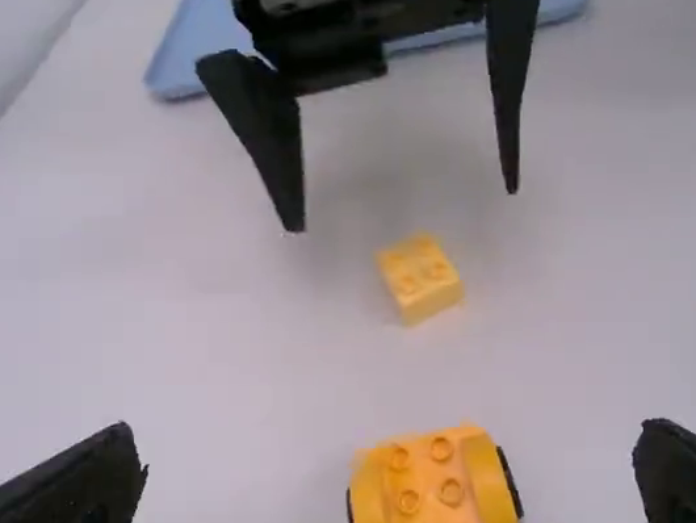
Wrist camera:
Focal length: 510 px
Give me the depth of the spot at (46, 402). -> ~285 millimetres
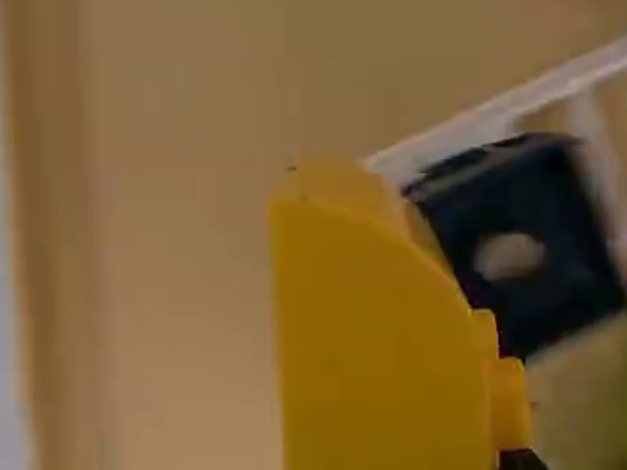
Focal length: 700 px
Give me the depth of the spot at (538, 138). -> ~148 millimetres
